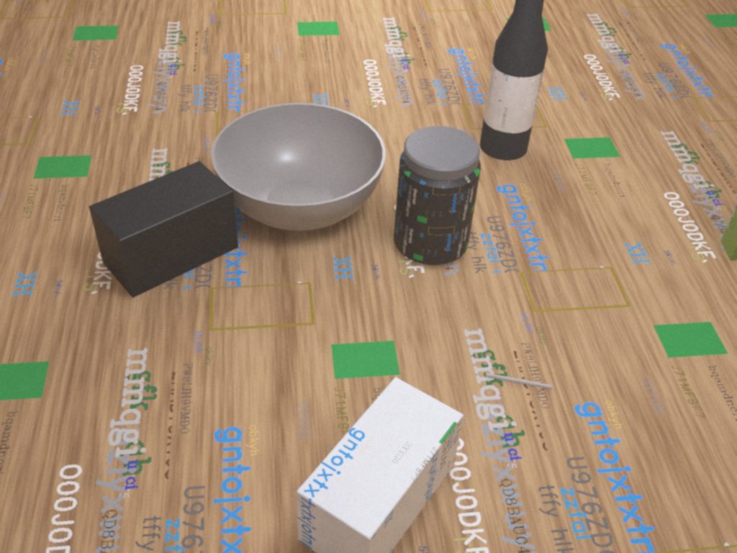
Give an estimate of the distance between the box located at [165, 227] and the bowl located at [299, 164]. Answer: About 8.9in.
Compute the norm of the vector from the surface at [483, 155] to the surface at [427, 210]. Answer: About 9.2in.
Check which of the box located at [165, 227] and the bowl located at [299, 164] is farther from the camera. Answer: The bowl.
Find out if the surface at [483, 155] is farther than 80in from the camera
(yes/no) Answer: No.
